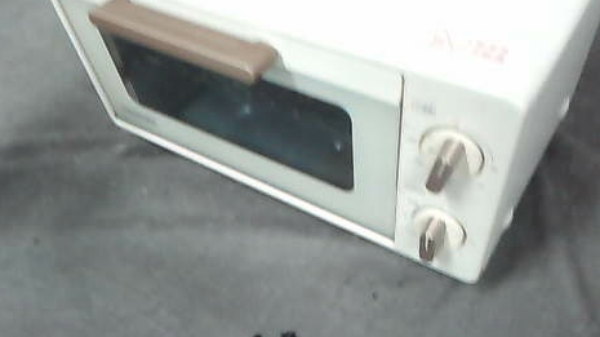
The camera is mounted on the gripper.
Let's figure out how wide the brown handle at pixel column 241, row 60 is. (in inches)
1.0 in
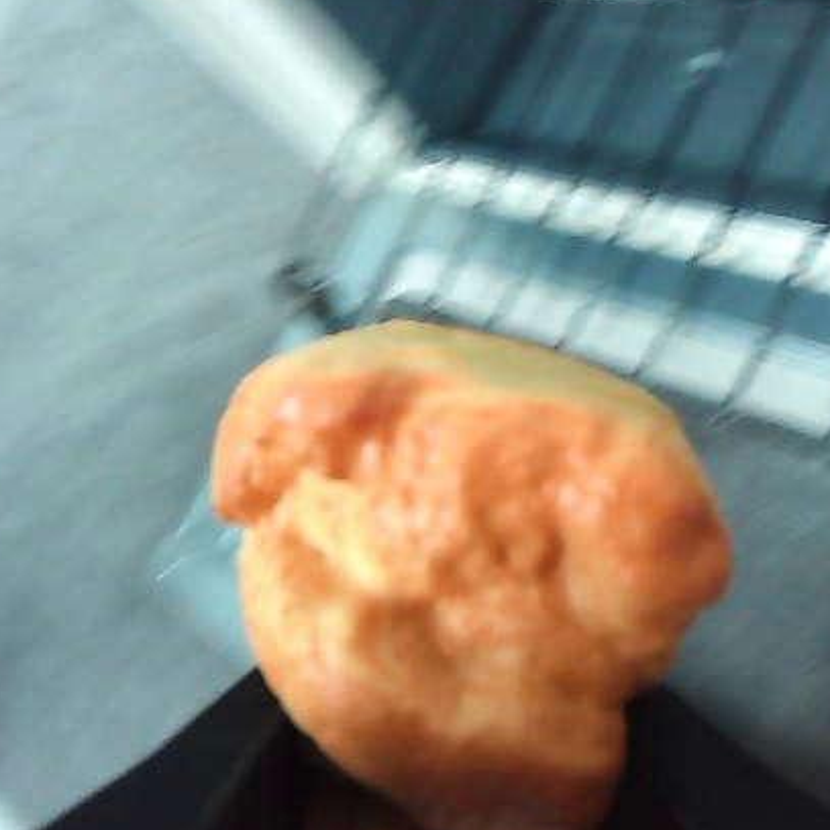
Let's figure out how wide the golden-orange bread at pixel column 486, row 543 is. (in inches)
1.9 in
